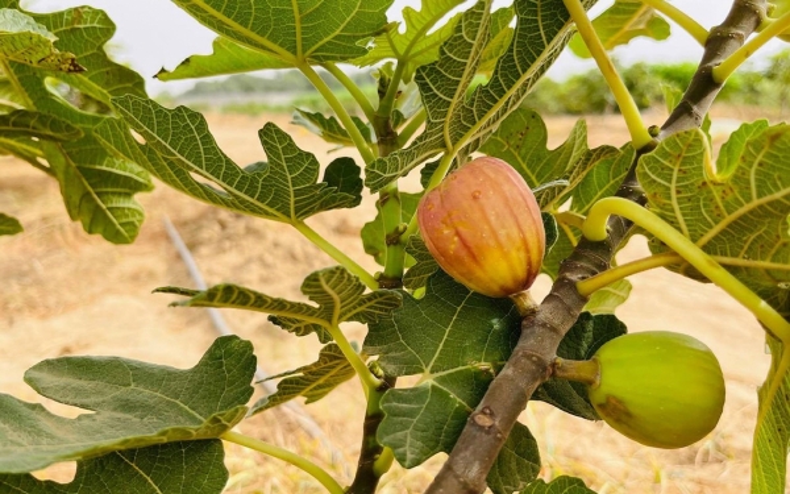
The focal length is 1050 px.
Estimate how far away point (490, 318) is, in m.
0.386
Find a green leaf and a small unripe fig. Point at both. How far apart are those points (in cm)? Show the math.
Green leaf: at (207, 161), depth ≈ 39.7 cm
Small unripe fig: at (485, 228), depth ≈ 35.9 cm
Gap in the image plane ≈ 10.5 cm
Depth gap = 39.7 − 35.9 = 3.8 cm
Total distance = √(gap in the image plane² + depth gap²) = √(10.5² + 3.8²) = 11.2 cm
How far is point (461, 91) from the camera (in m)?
0.380
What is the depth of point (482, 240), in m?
0.358
